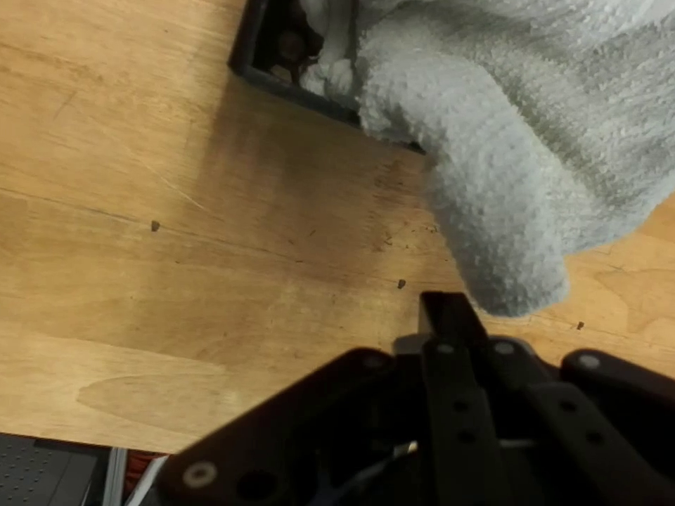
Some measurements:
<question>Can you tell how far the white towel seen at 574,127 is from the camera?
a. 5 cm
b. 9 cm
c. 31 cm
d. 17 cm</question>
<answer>d</answer>
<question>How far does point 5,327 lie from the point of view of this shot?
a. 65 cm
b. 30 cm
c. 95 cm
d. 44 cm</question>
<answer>b</answer>
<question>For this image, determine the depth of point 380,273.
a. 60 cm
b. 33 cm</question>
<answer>b</answer>
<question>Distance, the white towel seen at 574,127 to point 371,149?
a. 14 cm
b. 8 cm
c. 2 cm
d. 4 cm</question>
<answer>a</answer>
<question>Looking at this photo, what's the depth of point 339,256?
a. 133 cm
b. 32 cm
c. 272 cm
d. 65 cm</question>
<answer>b</answer>
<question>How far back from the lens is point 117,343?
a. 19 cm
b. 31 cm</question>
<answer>b</answer>
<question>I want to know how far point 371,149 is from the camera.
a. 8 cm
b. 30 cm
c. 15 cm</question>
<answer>b</answer>
